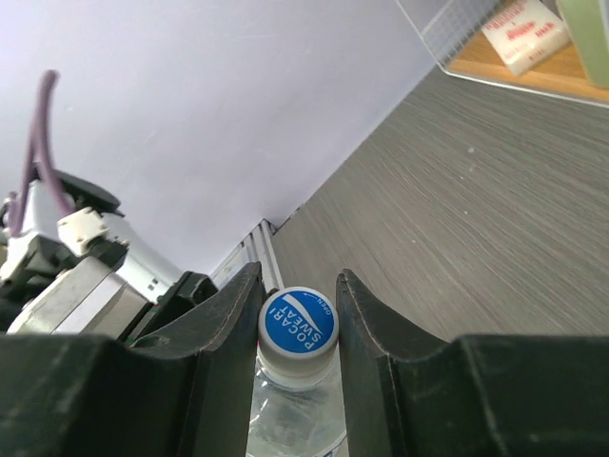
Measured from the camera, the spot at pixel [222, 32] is 59.7 cm away.
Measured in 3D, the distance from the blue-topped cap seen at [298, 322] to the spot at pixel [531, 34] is 49.7 cm.
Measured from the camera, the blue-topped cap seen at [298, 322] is 13.1 cm away.
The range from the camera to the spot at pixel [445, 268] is 42.4 cm.
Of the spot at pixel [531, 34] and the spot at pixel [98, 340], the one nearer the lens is the spot at pixel [98, 340].
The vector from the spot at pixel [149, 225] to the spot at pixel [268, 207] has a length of 24.7 cm.
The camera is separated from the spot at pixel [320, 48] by 63.9 cm.
